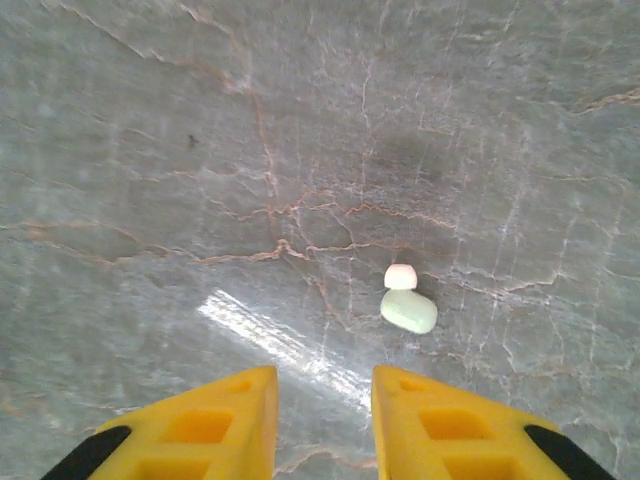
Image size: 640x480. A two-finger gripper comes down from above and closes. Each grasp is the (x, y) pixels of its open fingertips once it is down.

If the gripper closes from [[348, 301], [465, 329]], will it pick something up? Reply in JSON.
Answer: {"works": true}

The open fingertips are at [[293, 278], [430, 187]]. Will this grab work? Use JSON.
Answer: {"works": false, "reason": "misses"}

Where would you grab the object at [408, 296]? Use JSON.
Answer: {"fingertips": [[352, 297], [462, 291]]}

